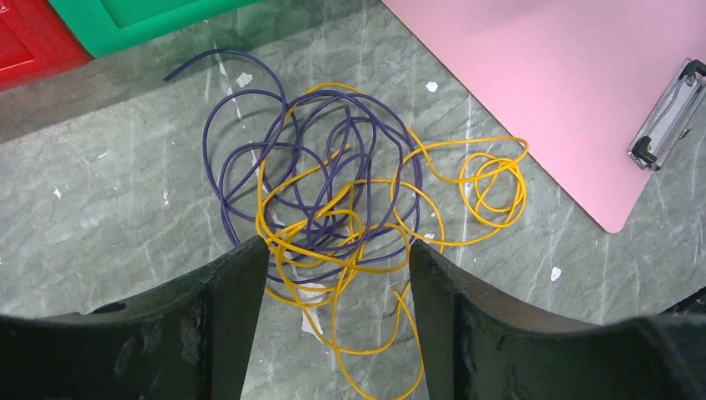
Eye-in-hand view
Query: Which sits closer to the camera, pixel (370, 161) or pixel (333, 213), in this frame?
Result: Pixel (333, 213).
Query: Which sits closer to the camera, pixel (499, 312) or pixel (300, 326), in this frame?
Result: Pixel (499, 312).
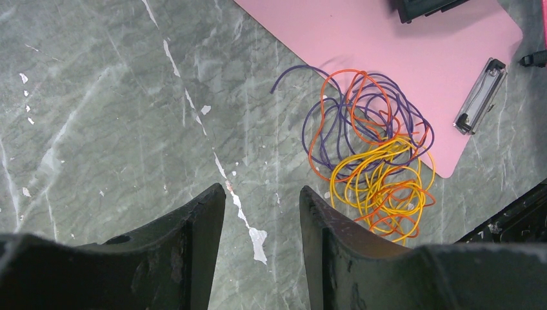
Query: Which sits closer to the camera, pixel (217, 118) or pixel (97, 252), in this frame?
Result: Pixel (97, 252).
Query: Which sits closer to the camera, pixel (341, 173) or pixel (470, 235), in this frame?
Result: Pixel (341, 173).
